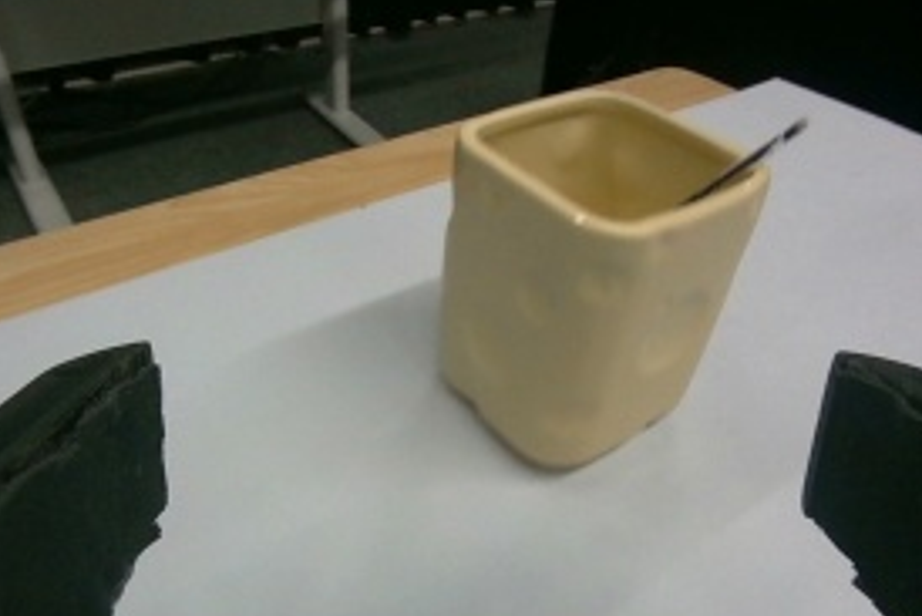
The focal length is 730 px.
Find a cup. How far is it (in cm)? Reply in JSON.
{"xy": [587, 264], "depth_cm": 21.2}
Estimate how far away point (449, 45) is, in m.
2.331
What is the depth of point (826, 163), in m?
0.484
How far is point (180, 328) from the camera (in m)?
0.333
